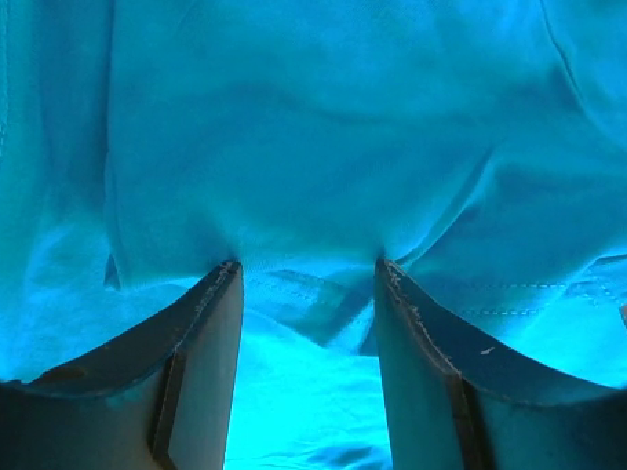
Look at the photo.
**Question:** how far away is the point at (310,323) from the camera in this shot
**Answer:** I'd estimate 19.4 cm.

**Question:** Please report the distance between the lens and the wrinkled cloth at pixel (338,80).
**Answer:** Its depth is about 15.3 cm.

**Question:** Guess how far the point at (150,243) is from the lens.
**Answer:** The camera is 15.1 cm from the point at (150,243).

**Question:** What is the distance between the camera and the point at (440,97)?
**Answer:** Close to 16.6 cm.

